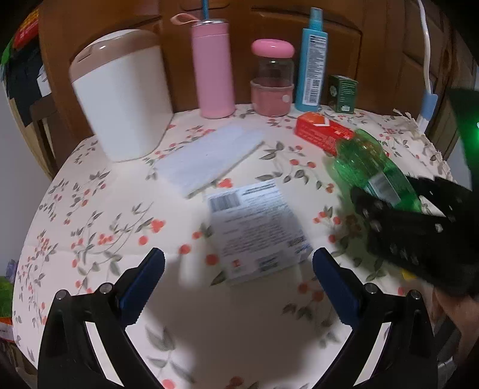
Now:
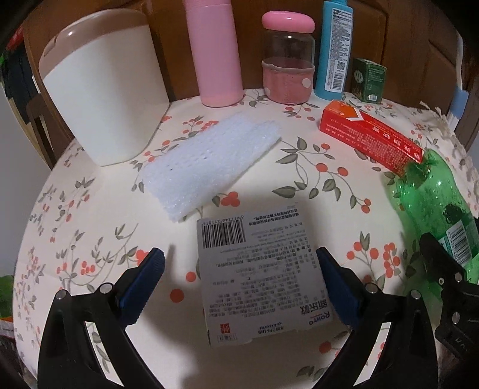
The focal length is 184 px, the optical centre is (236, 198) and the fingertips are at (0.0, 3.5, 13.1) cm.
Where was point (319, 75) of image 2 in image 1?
[298, 91]
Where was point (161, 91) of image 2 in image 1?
[167, 103]
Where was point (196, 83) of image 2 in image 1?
[196, 98]
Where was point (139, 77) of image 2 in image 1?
[152, 91]
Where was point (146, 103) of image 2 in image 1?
[157, 112]
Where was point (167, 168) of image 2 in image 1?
[175, 162]
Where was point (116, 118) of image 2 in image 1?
[134, 122]
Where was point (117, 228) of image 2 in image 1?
[134, 206]
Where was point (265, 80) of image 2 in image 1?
[253, 97]
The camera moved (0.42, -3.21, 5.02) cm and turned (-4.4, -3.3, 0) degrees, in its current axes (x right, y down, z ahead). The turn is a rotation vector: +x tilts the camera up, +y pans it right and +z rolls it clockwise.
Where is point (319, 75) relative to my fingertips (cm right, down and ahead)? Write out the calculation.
Match in image 1: (298, 91)
Lens distortion: too large to triangulate
Depth ≈ 21.1 cm
Right of the camera ≈ 12.5 cm
Down from the camera ≈ -18.6 cm
Offset = (right, down, depth) − fingertips = (12.5, -18.6, 21.1) − (0.0, 3.5, 13.1) = (12.5, -22.1, 8.0) cm
Would the fingertips close on that exact spot? no
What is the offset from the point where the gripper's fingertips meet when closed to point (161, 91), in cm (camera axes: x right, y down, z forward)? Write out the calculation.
Match in image 1: (167, 103)
Lens distortion: too large to triangulate
Depth ≈ 22.3 cm
Right of the camera ≈ -11.1 cm
Down from the camera ≈ -16.0 cm
Offset = (right, down, depth) − fingertips = (-11.1, -16.0, 22.3) − (0.0, 3.5, 13.1) = (-11.1, -19.5, 9.2) cm
Would the fingertips close on that exact spot? no
